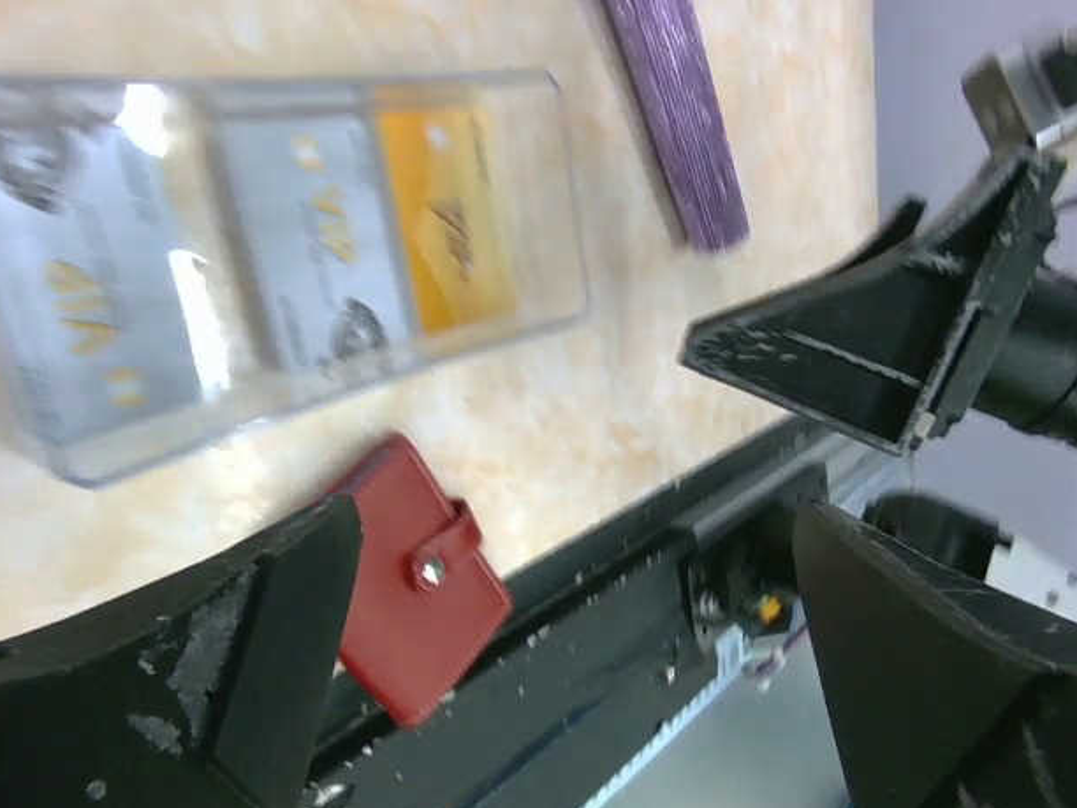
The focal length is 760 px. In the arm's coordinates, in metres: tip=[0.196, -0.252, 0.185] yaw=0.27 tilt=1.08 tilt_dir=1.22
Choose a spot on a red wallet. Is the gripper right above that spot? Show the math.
Red wallet: at (430, 602)
Where the gripper would land: (208, 454)
Offset right in the picture ≈ 0.085 m
Offset up in the picture ≈ -0.069 m
Picture right, in the arm's axes = (cos(yaw), sin(yaw)) = (cos(0.27), sin(0.27)) = (0.964, 0.267)
Picture up, in the arm's axes = (-sin(yaw), cos(yaw)) = (-0.267, 0.964)
Move = offset right × picture right + offset up × picture up = 0.085 × (0.964, 0.267) + (-0.069) × (-0.267, 0.964) = (0.100, -0.044) m
Target = tip + move = (0.196, -0.252) + (0.100, -0.044) = (0.296, -0.296) m
Distance to move = √(0.100² + (-0.044)²) = 0.109 m
Lined up (within 0.02 m)? 0.109 ≥ 0.02, so no
